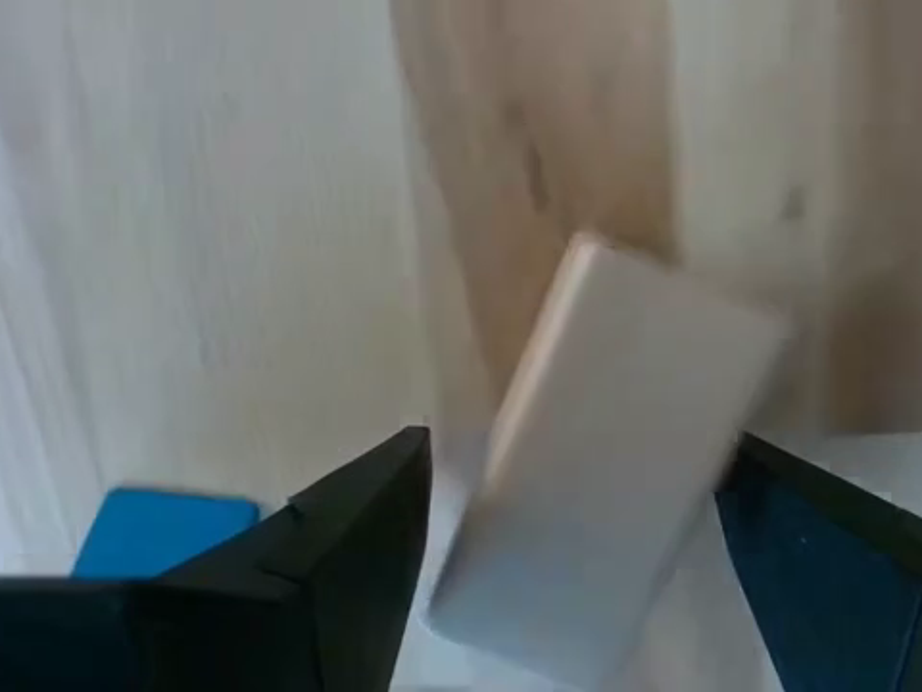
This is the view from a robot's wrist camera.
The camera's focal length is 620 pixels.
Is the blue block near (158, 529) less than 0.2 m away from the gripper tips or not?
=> Yes.
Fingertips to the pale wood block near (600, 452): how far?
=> 0.022 m.
